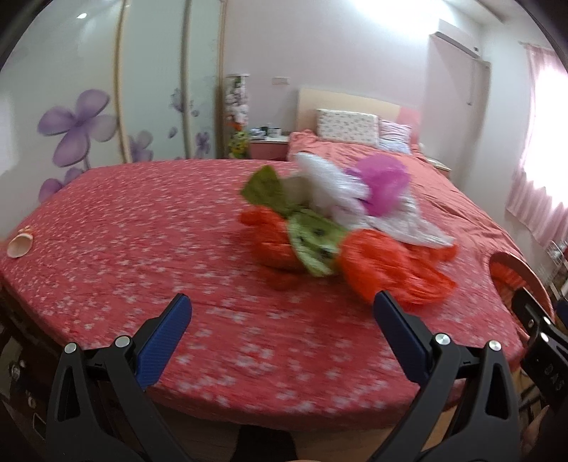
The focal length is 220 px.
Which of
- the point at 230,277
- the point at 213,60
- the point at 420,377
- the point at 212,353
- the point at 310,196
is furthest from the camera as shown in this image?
the point at 213,60

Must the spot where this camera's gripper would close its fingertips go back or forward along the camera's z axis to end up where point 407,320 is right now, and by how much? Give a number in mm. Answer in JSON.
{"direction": "back", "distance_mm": 55}

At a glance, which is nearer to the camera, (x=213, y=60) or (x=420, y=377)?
(x=420, y=377)

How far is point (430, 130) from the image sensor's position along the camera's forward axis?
2.11 meters

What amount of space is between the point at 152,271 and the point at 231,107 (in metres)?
2.29

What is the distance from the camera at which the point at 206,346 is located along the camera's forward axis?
0.17m

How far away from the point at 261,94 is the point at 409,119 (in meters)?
1.75

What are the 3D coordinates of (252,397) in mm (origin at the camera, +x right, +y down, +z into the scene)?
(-24, 129, 135)

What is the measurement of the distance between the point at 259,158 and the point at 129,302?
216.4 cm

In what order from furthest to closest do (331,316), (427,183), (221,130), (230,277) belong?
(221,130) > (427,183) > (230,277) > (331,316)

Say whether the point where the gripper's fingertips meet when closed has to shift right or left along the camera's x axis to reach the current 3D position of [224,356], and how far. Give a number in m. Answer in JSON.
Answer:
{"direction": "left", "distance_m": 0.051}

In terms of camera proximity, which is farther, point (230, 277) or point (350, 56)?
point (350, 56)

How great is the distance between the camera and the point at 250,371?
0.15 metres

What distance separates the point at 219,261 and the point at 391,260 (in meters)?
0.20

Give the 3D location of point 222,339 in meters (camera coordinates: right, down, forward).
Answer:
(-0.056, 0.098, 0.178)

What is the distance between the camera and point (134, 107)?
87.2 centimetres

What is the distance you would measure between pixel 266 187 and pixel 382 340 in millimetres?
238

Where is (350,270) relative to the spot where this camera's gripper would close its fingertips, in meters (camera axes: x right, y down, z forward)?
(0.057, -0.003, 0.045)

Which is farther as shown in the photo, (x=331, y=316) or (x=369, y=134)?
(x=369, y=134)

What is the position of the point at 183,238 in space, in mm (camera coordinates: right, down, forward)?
(-146, 9, 301)

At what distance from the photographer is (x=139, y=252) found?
0.26m

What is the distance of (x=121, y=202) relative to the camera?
38.3 cm

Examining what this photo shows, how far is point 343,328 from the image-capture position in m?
0.19

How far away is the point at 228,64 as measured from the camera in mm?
1875

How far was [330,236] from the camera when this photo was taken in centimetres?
25.4

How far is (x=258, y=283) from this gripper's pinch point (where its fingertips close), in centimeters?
11.3

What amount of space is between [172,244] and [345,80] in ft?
8.24
